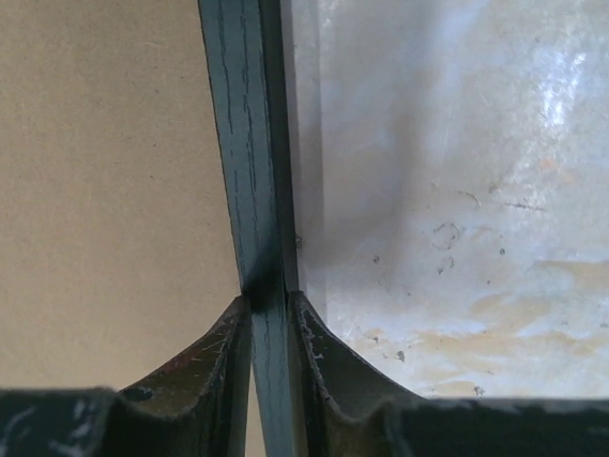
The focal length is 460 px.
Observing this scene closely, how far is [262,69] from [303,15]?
0.016 m

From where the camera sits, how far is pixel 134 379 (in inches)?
8.25

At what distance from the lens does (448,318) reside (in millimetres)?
151

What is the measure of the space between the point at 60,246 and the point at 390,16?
0.470 ft

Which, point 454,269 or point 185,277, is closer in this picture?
point 454,269

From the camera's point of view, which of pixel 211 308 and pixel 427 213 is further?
pixel 211 308

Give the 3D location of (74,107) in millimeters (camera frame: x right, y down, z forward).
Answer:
(-72, -38, 140)

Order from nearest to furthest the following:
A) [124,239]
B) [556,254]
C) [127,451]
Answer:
[127,451]
[556,254]
[124,239]

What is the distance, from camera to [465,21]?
0.350 feet

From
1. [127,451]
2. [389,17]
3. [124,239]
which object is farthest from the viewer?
[124,239]

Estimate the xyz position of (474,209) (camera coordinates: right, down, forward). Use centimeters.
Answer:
(4.6, -0.5, 12.9)

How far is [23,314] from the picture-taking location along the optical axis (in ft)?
0.672

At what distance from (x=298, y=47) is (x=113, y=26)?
2.03 inches

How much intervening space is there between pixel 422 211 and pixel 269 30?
0.209 feet

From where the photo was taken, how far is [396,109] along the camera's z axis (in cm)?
12.0

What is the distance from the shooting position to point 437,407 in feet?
0.107

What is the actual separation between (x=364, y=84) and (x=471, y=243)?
5.5 centimetres

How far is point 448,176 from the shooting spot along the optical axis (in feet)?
0.414

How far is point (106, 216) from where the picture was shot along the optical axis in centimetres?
16.1

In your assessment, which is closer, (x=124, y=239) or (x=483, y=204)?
(x=483, y=204)

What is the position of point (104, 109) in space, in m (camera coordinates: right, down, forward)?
(-0.061, -0.036, 0.138)

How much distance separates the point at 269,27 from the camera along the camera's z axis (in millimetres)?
114

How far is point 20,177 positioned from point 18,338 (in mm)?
100
